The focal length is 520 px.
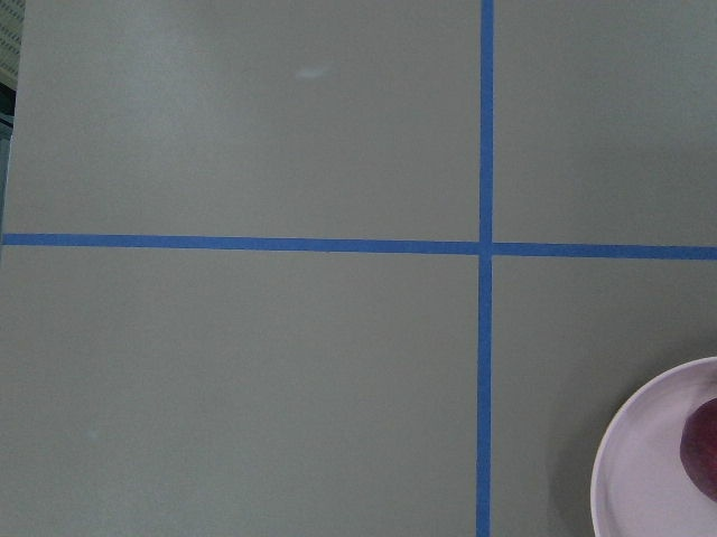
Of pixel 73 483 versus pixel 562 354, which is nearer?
pixel 562 354

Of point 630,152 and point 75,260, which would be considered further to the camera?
point 75,260

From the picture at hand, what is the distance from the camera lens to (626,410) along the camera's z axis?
1.187 feet

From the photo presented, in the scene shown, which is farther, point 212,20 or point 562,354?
point 212,20

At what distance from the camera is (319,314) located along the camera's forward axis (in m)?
0.411

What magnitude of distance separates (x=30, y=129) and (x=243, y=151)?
0.627 ft

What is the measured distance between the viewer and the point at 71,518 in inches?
16.33

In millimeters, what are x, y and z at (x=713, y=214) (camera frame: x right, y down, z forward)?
(266, -42, 389)

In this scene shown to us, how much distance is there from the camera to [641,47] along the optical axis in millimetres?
405

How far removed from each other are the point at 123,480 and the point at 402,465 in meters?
0.222

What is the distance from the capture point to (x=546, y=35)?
16.26 inches

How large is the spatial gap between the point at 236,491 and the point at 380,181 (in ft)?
0.880

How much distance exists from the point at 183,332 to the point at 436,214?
0.734 ft

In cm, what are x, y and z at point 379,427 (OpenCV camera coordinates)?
(1.6, 12.1, 39.9)

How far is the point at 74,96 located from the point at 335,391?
1.099 feet

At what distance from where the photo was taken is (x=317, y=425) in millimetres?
403

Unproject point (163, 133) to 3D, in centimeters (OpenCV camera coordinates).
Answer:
(-16.4, -11.5, 43.5)

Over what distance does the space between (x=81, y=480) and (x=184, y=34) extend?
0.379 m

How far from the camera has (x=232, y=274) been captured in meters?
0.420

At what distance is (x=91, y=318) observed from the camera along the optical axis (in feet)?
1.402

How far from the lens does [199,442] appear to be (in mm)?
411
